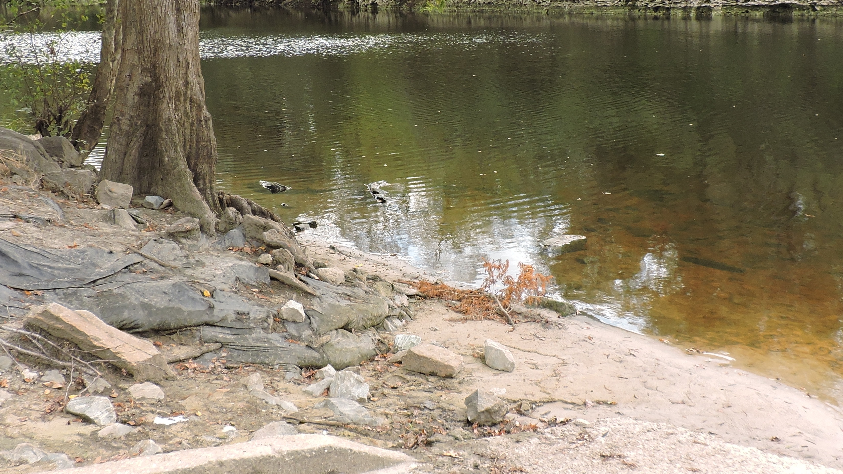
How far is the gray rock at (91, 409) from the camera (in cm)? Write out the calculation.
Endpoints: (66, 409), (114, 409)
Actual size ≈ 20.8 cm
Size in the image = 114 − 66 = 48 px
Focal length ≈ 860 px
Distance from the camera = focal length × actual size / size in the image = 860 × 20.8 / 48 = 372.7 cm
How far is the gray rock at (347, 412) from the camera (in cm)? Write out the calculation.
Endpoints: (318, 404), (385, 422)
Actual size ≈ 34.2 cm
Size in the image = √((385 − 318)² + (422 − 404)²) = 69 px
Distance from the camera = focal length × actual size / size in the image = 860 × 34.2 / 69 = 426.3 cm
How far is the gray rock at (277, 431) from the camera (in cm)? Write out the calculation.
Endpoints: (251, 436), (298, 430)
Actual size ≈ 20.1 cm
Size in the image = √((298 − 251)² + (436 − 430)²) = 47 px
Distance from the camera = focal length × actual size / size in the image = 860 × 20.1 / 47 = 367.8 cm
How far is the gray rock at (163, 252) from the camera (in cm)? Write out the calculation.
Endpoints: (145, 242), (195, 267)
Actual size ≈ 39.5 cm
Size in the image = √((195 − 145)² + (267 − 242)²) = 56 px
Distance from the camera = focal length × actual size / size in the image = 860 × 39.5 / 56 = 606.6 cm
